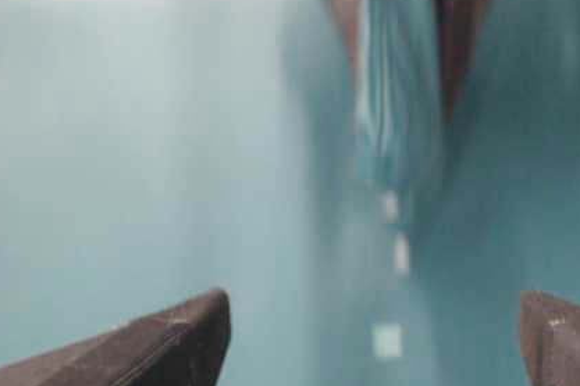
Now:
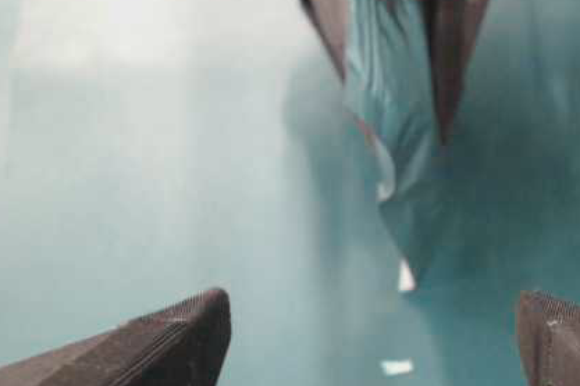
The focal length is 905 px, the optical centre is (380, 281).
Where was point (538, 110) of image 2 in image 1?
[551, 72]
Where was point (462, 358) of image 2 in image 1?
[458, 341]
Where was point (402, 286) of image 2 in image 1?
[400, 263]
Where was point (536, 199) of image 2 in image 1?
[542, 172]
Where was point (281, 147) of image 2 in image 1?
[276, 106]
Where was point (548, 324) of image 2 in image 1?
on the gripper
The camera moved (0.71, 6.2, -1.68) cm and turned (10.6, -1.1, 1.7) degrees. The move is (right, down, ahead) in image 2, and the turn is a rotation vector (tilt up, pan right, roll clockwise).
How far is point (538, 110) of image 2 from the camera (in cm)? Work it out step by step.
In image 1: (551, 72)
Lens distortion: small
Corrected for the turn = (551, 72) rotated by (-10.6, 1.1, -1.7) degrees = (561, 237)
Disparity in y = 237 − 110 = 127 px
Pixels from centre = 237 − 281 = -44 px
Depth = (focal length × move down − pixels from centre × move ahead) / disparity = (905 × 6.2 − (-44) × (-1.68)) / 127 = (5611 − 73.92) / 127 = 5537.08 / 127 = 43.6 cm
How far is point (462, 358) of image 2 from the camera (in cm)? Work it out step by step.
In image 1: (458, 341)
Lens distortion: small
Corrected for the turn = (458, 341) rotated by (-10.6, 1.1, -1.7) degrees = (483, 511)
Disparity in y = 511 − 358 = 153 px
Pixels from centre = 511 − 281 = 230 px
Depth = (focal length × move down − pixels from centre × move ahead) / disparity = (905 × 6.2 − 230 × (-1.68)) / 153 = (5611 − (-386.4)) / 153 = 5997.4 / 153 = 39.2 cm
